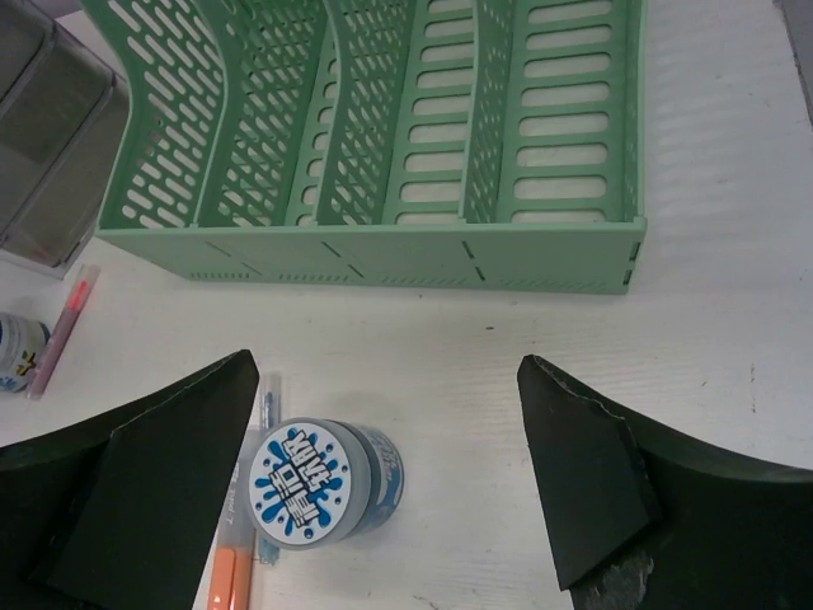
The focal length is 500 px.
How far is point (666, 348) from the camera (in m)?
0.277
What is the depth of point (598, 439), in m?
0.093
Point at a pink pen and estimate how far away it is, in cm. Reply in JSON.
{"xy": [89, 273], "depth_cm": 42.8}
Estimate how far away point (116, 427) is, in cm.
8.7
